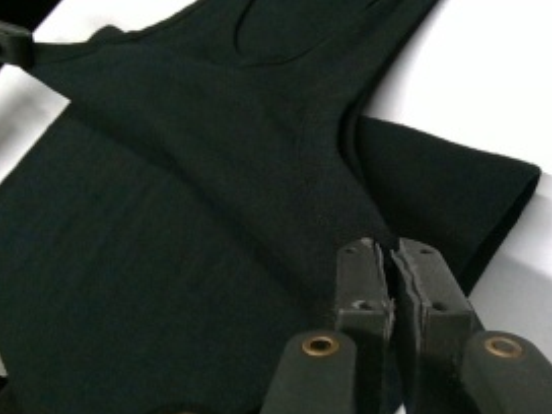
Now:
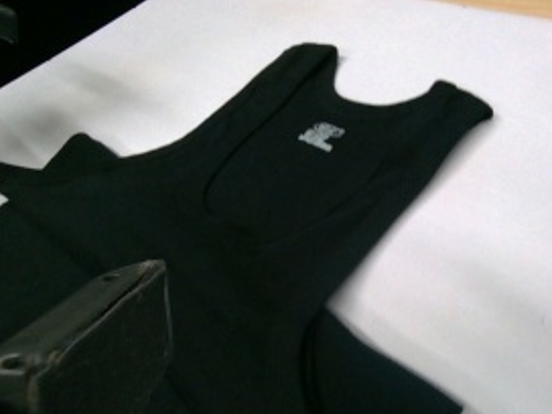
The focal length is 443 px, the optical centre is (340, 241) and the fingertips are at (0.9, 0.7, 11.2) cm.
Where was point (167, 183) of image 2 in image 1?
[193, 38]
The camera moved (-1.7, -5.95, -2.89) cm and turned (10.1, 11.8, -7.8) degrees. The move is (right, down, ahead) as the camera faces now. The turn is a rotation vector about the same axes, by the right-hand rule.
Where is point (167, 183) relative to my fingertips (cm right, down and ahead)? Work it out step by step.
In image 1: (193, 38)
Lens distortion: small
Without the rotation = (193, 38) rotated by (-10.1, -11.8, 7.8) degrees = (123, 89)
Shift in y = 89 - 183 = -94 px
Pixels from centre = 89 - 241 = -152 px
Depth = (focal length * move down - pixels from centre * move ahead) / shift = (443 * (-5.95) - (-152) * (-2.89)) / (-94) = (-2635.85 - 439.28) / (-94) = -3075.13 / (-94) = 32.7 cm
Right of the camera = (x - centre x) * depth / focal length = (167 - 340) * 32.7 / 443 = -12.8 cm
Down from the camera = (y - centre y) * depth / focal length = (183 - 241) * 32.7 / 443 = -4.3 cm
Offset = (right, down, depth) - fingertips = (-12.8, -4.3, 32.7) - (0.9, 0.7, 11.2) = (-13.7, -5.0, 21.5) cm
Between the fingers? no
